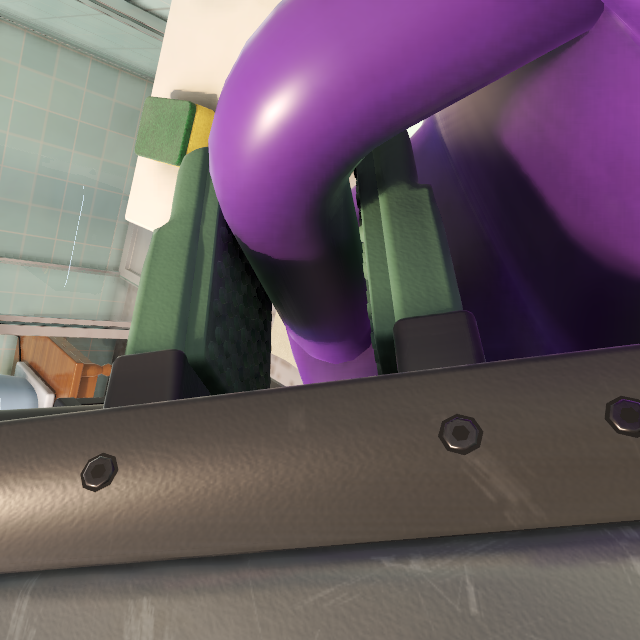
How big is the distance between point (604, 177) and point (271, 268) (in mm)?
56

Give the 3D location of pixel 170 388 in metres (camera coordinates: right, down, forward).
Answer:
(-0.021, 0.010, 0.080)

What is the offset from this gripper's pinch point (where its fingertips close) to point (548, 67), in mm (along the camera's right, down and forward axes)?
(36, -10, -46)

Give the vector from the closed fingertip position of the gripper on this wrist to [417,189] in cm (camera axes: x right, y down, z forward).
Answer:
(2.0, 0.5, -3.2)

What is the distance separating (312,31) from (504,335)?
8.9cm

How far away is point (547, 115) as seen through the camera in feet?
0.285

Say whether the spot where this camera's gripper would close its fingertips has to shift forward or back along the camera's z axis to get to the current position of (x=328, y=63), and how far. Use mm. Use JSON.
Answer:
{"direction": "back", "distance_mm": 60}

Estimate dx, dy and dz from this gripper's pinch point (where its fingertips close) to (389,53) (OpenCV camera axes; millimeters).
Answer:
(11, -5, -61)

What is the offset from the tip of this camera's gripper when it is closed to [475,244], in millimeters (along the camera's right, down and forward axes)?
(42, 8, 13)

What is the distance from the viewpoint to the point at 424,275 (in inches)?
3.33

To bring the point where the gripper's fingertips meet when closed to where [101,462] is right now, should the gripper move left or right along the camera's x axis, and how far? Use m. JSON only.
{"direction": "left", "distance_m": 0.024}

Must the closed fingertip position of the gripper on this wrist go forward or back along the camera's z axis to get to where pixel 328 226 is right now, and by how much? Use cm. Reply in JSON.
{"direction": "back", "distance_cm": 3.4}

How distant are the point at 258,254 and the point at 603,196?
2.18 inches

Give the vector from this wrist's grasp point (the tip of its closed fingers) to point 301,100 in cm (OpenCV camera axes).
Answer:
(0.1, 0.0, -5.7)

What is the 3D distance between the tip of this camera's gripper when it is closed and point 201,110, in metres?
0.490

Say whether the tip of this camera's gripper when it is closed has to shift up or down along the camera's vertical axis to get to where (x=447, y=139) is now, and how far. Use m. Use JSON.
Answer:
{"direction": "up", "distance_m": 0.019}

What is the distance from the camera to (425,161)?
0.156 metres

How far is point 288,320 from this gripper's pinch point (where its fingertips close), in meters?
0.028

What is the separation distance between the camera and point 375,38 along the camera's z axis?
66 millimetres

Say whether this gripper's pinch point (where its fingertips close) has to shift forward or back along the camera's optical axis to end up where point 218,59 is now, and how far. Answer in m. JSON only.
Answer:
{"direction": "forward", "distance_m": 0.457}
